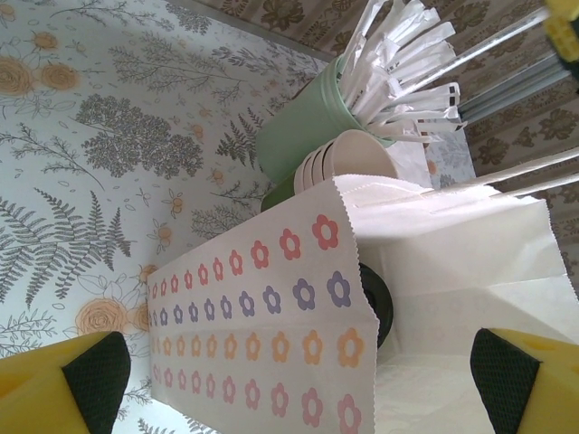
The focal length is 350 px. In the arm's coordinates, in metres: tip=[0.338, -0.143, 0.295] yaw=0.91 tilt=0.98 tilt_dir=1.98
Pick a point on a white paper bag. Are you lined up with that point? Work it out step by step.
White paper bag: pixel (270, 334)
Going straight down, the gripper lands at: (114, 352)
Error right in the image ≈ 0.029 m
Error up in the image ≈ 0.006 m
Image right, in the arm's axes = (cos(yaw), sin(yaw)) = (cos(0.91), sin(0.91)) = (0.614, 0.790)
Image up, in the arm's axes = (-sin(yaw), cos(yaw)) = (-0.790, 0.614)
Move = error right × image right + error up × image up = 0.029 × (0.614, 0.790) + 0.006 × (-0.790, 0.614) = (0.013, 0.027) m
New position = tip + move = (0.338, -0.143) + (0.013, 0.027) = (0.351, -0.116) m
Length of the move = √(0.013² + 0.027²) = 0.030 m
Lined up (within 0.02 m)? 0.030 ≥ 0.02, so no
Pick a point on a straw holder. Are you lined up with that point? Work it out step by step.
Straw holder: pixel (298, 136)
Going straight down, the gripper lands at: (114, 352)
Error right in the image ≈ 0.138 m
Error up in the image ≈ 0.224 m
Image right, in the arm's axes = (cos(yaw), sin(yaw)) = (cos(0.91), sin(0.91)) = (0.614, 0.790)
Image up, in the arm's axes = (-sin(yaw), cos(yaw)) = (-0.790, 0.614)
Move = error right × image right + error up × image up = 0.138 × (0.614, 0.790) + 0.224 × (-0.790, 0.614) = (-0.092, 0.247) m
New position = tip + move = (0.338, -0.143) + (-0.092, 0.247) = (0.246, 0.104) m
Length of the move = √((-0.092)² + 0.247²) = 0.264 m
Lined up (within 0.02 m)? 0.264 ≥ 0.02, so no
